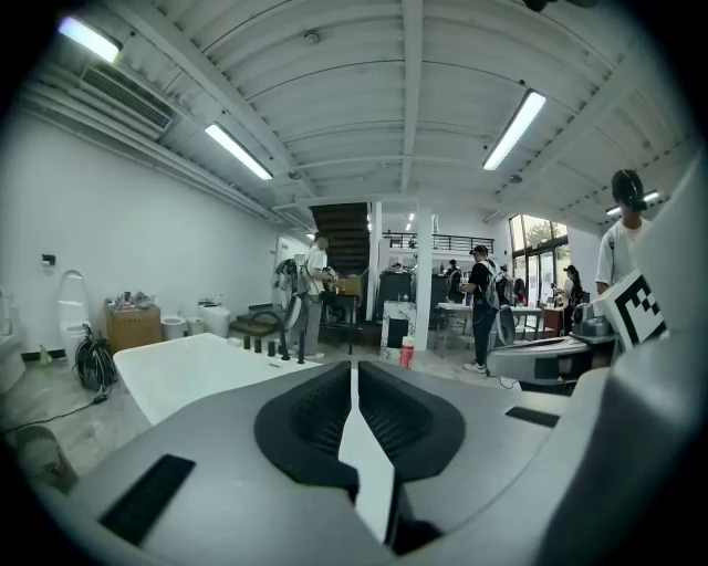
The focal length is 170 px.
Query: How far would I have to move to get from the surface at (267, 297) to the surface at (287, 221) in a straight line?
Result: 2.59m
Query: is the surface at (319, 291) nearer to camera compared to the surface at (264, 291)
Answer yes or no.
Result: yes
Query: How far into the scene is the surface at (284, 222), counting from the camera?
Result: 5.28m
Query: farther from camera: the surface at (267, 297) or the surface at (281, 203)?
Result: the surface at (267, 297)
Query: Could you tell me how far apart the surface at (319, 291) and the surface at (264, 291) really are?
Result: 3.32m
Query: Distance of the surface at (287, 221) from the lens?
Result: 5.20m
